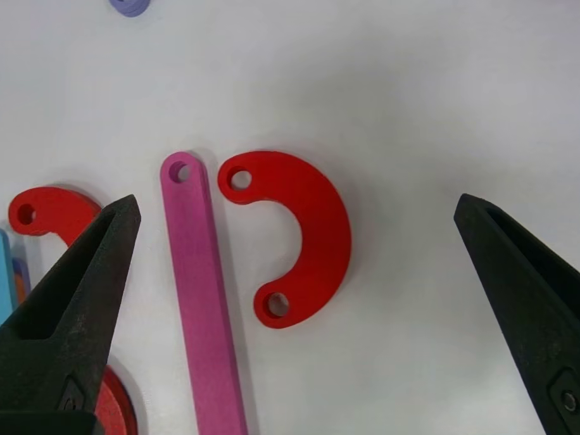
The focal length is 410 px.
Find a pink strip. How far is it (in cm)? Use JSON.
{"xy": [187, 201], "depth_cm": 16.3}
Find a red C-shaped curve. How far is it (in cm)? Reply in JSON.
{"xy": [289, 182], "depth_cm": 15.3}
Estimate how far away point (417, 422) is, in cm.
14.2
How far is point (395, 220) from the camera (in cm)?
14.8
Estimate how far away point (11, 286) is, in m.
0.179
